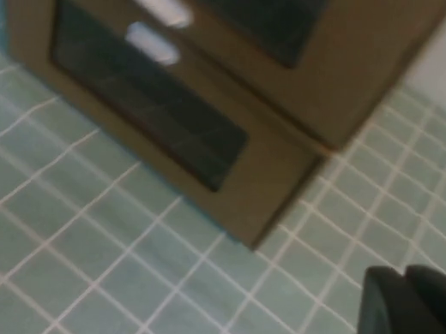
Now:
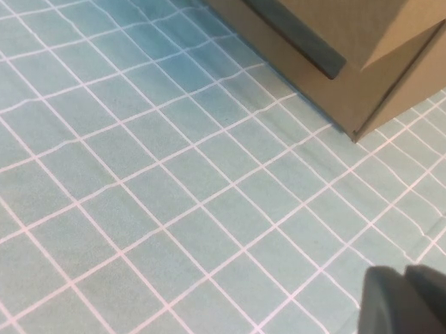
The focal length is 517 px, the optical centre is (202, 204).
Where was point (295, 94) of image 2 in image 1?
[179, 199]
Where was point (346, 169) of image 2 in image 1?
[245, 296]
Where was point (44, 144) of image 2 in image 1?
out of view
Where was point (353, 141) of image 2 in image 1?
[252, 251]
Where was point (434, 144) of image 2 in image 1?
[345, 224]
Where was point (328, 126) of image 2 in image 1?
[222, 237]
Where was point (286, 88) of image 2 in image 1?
[169, 192]
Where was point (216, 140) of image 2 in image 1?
[82, 306]
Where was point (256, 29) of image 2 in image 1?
[125, 126]
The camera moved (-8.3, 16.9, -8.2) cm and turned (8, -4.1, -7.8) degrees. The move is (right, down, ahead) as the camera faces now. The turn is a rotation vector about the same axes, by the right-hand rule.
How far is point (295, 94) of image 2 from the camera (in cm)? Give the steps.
Match in image 1: (179, 199)
Lens distortion: small
With the camera's turn undone = (179, 199) rotated by (-8, 4.1, 7.8) degrees = (212, 271)
Shift in y = 271 - 94 = 177 px
Pixels from centre = 271 - 204 = 67 px
Depth = (focal length * move down - pixels from centre * move ahead) / shift = (517 * 16.9 - 67 * (-8.2)) / 177 = (8737.3 - (-549.4)) / 177 = 9286.7 / 177 = 52.5 cm
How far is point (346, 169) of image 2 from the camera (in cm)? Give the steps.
Match in image 1: (245, 296)
Lens distortion: small
With the camera's turn undone = (245, 296) rotated by (-8, 4.1, 7.8) degrees = (266, 382)
Shift in y = 382 - 169 = 213 px
Pixels from centre = 382 - 204 = 178 px
Depth = (focal length * move down - pixels from centre * move ahead) / shift = (517 * 16.9 - 178 * (-8.2)) / 213 = (8737.3 - (-1459.6)) / 213 = 10196.9 / 213 = 47.9 cm
